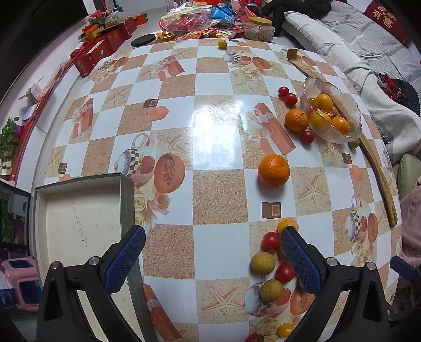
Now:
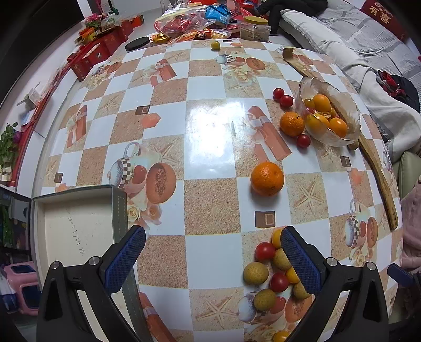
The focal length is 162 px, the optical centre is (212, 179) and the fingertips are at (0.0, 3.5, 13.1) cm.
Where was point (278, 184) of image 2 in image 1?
[285, 175]
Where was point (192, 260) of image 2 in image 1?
[199, 250]
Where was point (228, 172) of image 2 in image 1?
[236, 164]
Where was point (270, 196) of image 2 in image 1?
[277, 187]
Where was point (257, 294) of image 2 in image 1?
[264, 284]
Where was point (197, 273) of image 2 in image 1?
[204, 263]
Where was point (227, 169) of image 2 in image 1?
[235, 161]
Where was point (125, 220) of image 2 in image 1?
[132, 209]
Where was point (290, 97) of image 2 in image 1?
[295, 96]
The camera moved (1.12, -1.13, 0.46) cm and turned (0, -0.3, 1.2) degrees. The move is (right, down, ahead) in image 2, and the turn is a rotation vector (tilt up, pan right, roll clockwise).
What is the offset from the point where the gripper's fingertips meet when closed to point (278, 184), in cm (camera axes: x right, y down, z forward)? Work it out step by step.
In image 1: (285, 175)
Lens distortion: small
Without the rotation = (285, 175) rotated by (0, 0.3, -1.2) degrees = (286, 173)
Parallax in y = 173 - 184 = -11 px
Pixels from centre = 173 - 179 = -6 px
Depth = (focal length * move down - pixels from centre * move ahead) / parallax = (162 * (-1.13) - (-6) * 0.46) / (-11) = (-183.06 - (-2.76)) / (-11) = -180.3 / (-11) = 16.4 cm
Right of the camera ~ 7.1 cm
Down from the camera ~ 0.5 cm
From the fingertips = (right, down, depth) - fingertips = (7.1, 0.5, 16.4) - (0.0, 3.5, 13.1) = (7.1, -3.0, 3.3) cm
Between the fingers? no
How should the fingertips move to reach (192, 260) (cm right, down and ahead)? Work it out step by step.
In image 1: (199, 250)
Lens distortion: too large to triangulate
Estimated depth ~ 16.7 cm
Right of the camera ~ -2.2 cm
Down from the camera ~ 9.1 cm
From the fingertips = (right, down, depth) - fingertips = (-2.2, 9.1, 16.7) - (0.0, 3.5, 13.1) = (-2.2, 5.6, 3.6) cm
Between the fingers? no
